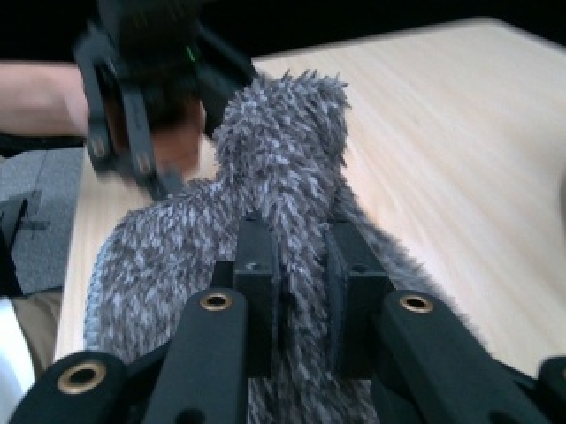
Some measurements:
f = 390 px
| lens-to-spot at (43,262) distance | 114.8 cm |
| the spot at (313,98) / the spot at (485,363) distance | 7.6 cm |
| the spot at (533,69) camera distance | 48.6 cm |
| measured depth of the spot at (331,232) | 8.9 cm |
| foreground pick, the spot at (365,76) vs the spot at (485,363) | the spot at (485,363) |
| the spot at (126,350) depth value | 8.4 cm |
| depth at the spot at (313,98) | 10.7 cm |
